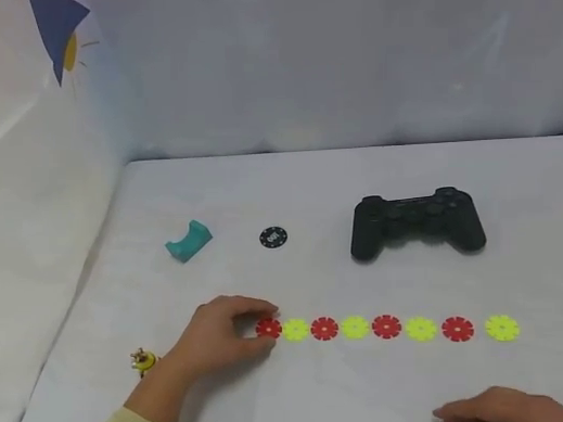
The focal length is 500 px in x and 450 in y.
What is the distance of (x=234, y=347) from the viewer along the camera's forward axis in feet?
1.754

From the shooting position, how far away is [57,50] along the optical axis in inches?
23.83

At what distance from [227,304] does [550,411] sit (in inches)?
12.68

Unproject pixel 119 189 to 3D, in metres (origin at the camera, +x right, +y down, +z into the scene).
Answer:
(-0.274, -0.040, 0.821)

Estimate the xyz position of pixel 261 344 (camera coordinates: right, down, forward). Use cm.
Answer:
(-2.3, 17.2, 56.1)

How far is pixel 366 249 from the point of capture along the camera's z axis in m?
0.640

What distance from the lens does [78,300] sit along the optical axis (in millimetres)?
665

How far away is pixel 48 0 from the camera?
0.586 metres

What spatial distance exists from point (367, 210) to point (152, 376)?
346mm

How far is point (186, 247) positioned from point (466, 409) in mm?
405

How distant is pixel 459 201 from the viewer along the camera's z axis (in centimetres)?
63.3

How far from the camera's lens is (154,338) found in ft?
1.951

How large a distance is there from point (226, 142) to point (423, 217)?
13.48 inches

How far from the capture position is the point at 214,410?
545 millimetres

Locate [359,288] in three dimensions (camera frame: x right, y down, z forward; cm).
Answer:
(9.5, 10.9, 62.4)

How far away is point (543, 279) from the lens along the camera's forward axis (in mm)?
597
